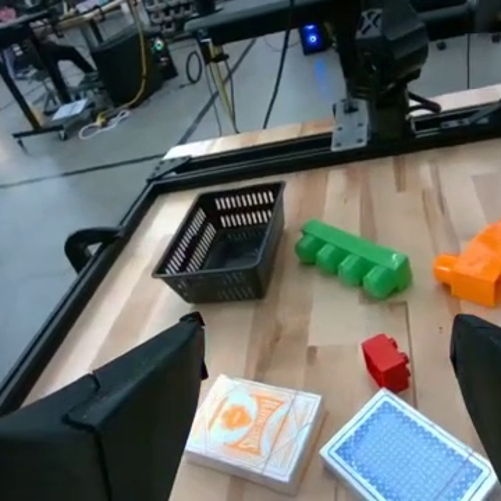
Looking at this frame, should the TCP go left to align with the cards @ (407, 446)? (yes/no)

No

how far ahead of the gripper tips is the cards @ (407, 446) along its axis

0.127 m

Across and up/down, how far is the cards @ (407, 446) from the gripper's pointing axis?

Right by 0.062 m, then down by 0.153 m

